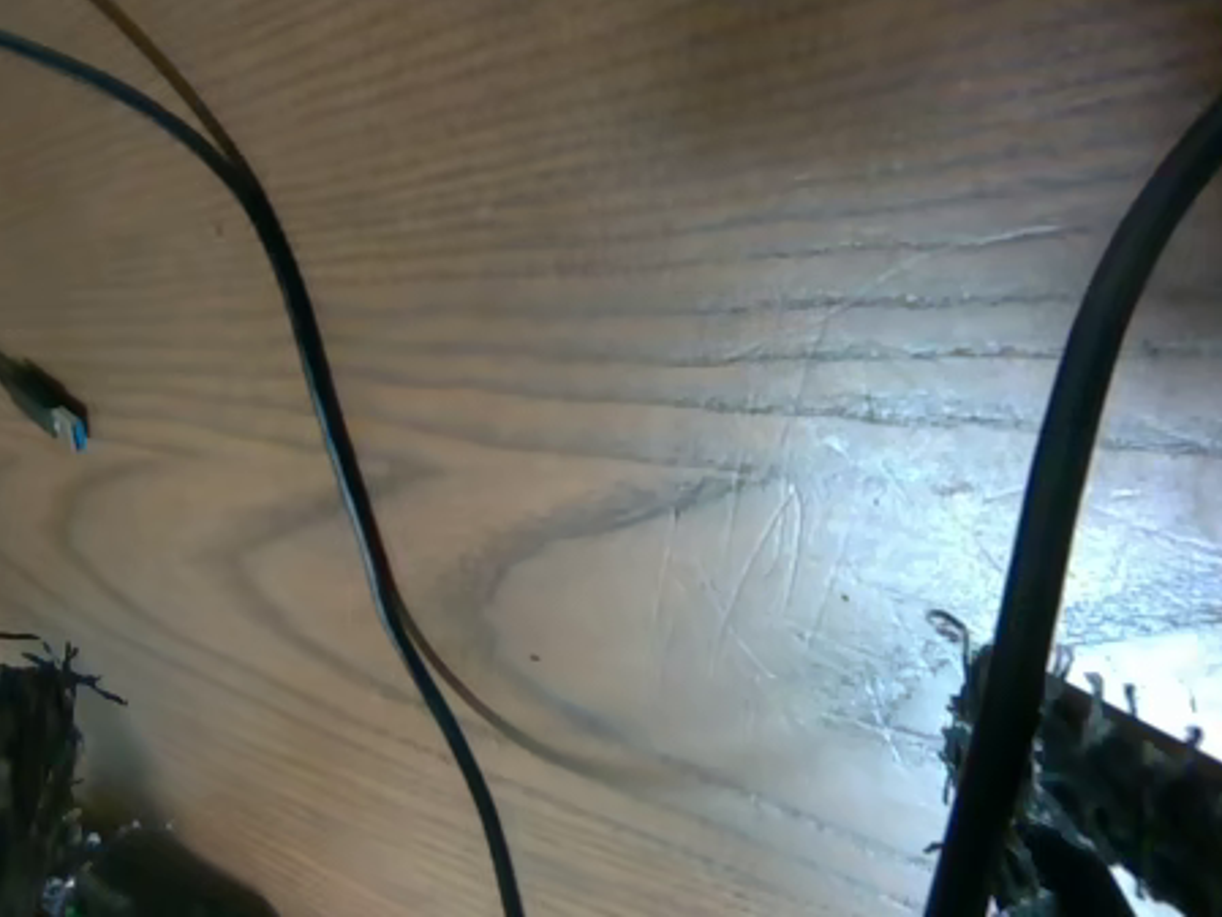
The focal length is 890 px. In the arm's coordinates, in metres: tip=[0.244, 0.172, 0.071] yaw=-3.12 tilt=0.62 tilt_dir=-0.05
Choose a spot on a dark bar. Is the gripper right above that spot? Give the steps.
Dark bar: pixel (1090, 404)
Where the gripper would land: (771, 472)
Gap right in the picture ≈ 0.044 m
Gap up in the picture ≈ 0.023 m
Picture right, in the arm's axes = (cos(yaw), sin(yaw)) = (cos(-3.12), sin(-3.12)) = (-1.000, -0.022)
Picture up, in the arm's axes = (-sin(yaw), cos(yaw)) = (0.022, -1.000)
Move = gap right × picture right + gap up × picture up = 0.044 × (-1.000, -0.022) + 0.023 × (0.022, -1.000) = (-0.043, -0.024) m
Goal = tip + move = (0.244, 0.172) + (-0.043, -0.024) = (0.201, 0.148) m
Length of the move = √((-0.043)² + (-0.024)²) = 0.049 m
Lined up (within 0.02 m)? 0.049 ≥ 0.02, so no
